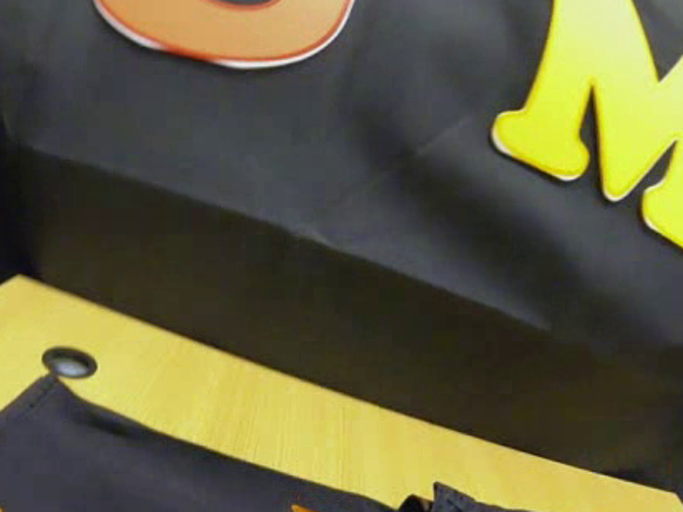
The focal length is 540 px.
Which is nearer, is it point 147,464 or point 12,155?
point 147,464

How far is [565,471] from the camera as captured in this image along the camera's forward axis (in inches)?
25.75

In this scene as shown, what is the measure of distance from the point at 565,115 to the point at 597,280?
20.8cm

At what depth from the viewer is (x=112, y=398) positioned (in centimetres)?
40.7

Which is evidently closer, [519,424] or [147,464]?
[147,464]

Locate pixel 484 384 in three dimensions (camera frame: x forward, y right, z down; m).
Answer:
(0.611, 0.180, 0.165)

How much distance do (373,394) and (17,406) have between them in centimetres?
40.4

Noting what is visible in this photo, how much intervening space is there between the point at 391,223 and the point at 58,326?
0.367 metres

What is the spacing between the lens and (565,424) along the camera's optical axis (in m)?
0.647

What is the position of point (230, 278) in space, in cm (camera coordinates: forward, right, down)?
(55.3, -11.7, 2.7)

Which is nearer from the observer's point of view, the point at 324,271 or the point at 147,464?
the point at 147,464

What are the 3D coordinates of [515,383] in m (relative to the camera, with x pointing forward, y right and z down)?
(0.614, 0.222, 0.163)

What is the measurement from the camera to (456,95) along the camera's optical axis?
0.525 meters

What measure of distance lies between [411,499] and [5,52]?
65.4cm

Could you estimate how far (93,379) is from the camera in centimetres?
42.2

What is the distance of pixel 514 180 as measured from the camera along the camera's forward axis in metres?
0.547

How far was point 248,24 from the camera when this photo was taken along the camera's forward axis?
494mm

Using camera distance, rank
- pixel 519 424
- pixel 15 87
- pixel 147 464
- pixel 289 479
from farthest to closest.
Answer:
pixel 519 424 → pixel 15 87 → pixel 289 479 → pixel 147 464

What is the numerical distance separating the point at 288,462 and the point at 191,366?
0.170 meters

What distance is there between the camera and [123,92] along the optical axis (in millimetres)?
493

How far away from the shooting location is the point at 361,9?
501mm

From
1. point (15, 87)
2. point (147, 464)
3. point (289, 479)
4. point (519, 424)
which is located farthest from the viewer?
point (519, 424)

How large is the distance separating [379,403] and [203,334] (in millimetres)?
229
